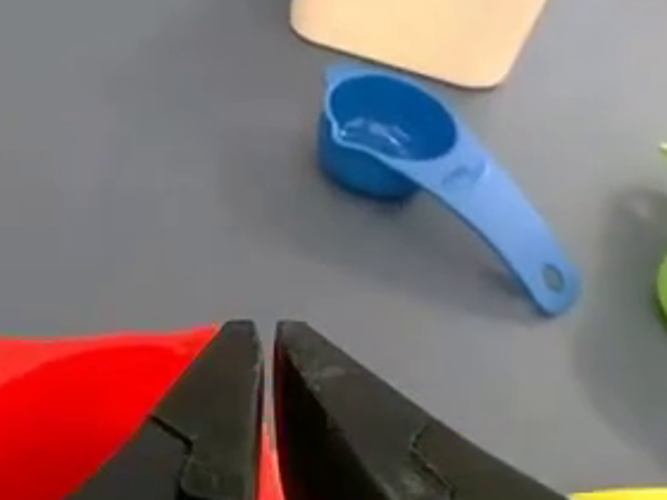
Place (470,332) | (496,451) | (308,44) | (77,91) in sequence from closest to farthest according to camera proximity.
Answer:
1. (496,451)
2. (470,332)
3. (77,91)
4. (308,44)

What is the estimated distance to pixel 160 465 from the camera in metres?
0.066

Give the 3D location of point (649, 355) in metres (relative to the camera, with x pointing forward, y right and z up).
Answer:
(0.307, 0.113, -0.039)

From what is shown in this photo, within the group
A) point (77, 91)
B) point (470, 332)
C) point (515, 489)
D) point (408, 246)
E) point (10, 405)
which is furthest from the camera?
point (77, 91)

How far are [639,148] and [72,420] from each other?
0.339 m

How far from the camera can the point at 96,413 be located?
166 millimetres

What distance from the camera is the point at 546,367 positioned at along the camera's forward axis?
29.2 cm

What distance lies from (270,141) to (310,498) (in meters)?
0.286

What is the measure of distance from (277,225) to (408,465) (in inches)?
9.90

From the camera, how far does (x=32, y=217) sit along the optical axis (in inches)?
11.41

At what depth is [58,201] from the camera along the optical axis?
30.0cm

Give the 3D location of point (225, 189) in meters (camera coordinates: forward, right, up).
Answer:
(0.327, -0.046, 0.026)

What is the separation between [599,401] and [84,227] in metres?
0.195

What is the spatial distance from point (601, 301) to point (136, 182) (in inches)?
7.51

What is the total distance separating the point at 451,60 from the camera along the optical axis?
0.420 metres

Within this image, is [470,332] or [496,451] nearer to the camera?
[496,451]

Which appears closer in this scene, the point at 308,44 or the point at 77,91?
the point at 77,91

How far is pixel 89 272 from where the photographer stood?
27.6 centimetres

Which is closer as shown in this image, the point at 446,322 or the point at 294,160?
the point at 446,322

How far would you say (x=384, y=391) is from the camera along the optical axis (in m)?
0.085

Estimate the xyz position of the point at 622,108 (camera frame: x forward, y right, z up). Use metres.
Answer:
(0.446, 0.152, 0.076)

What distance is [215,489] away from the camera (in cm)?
6.3

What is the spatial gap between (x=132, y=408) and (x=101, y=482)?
11.0 cm
